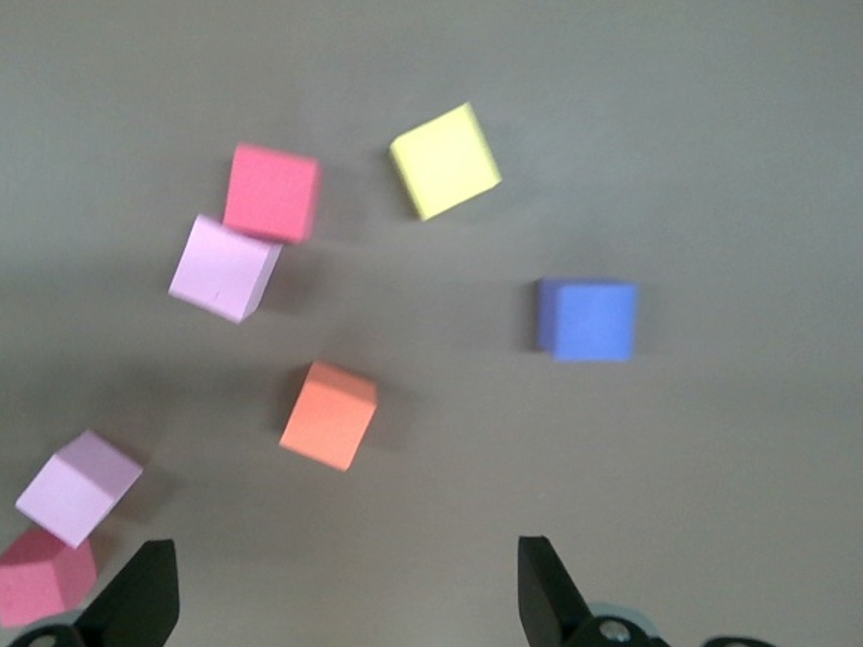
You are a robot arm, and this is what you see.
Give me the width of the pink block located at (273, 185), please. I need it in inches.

2.5

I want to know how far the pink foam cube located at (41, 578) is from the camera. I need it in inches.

19.7

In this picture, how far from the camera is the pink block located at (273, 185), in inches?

16.9

